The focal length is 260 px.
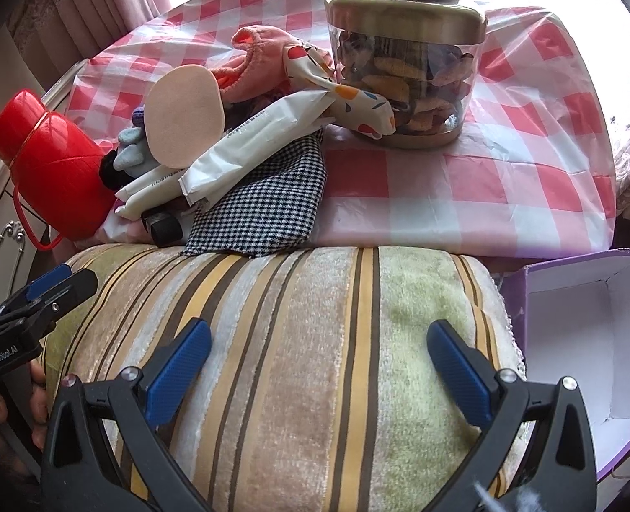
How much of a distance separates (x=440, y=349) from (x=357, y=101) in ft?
0.548

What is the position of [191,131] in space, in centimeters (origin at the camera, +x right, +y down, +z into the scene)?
(-10.4, -10.3, 17.9)

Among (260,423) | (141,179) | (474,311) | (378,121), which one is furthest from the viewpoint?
(141,179)

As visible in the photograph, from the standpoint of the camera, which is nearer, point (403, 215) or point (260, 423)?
point (260, 423)

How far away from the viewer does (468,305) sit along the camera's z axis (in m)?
0.118

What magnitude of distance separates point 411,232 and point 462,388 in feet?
0.438

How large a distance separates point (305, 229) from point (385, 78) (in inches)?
5.49

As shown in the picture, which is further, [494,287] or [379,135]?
[379,135]

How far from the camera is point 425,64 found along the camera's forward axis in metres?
0.139

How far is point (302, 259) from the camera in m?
0.156

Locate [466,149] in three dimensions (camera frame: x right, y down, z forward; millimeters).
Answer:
(151, -104, 208)

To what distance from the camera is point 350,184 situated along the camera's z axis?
0.694 ft

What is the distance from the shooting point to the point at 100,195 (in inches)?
9.44

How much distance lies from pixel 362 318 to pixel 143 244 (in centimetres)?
22.0

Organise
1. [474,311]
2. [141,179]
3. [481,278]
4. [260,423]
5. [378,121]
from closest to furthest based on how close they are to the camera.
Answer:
[260,423] → [474,311] → [481,278] → [378,121] → [141,179]

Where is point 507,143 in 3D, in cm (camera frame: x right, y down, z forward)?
(21.2, -12.1, 20.3)

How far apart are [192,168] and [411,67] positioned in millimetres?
186

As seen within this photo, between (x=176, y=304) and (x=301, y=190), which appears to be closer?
(x=176, y=304)

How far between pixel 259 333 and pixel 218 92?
18.8 cm

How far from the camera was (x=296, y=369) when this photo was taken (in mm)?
95

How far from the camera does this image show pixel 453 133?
0.205m

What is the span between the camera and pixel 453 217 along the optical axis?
0.185m

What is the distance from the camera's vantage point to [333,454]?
0.071 meters
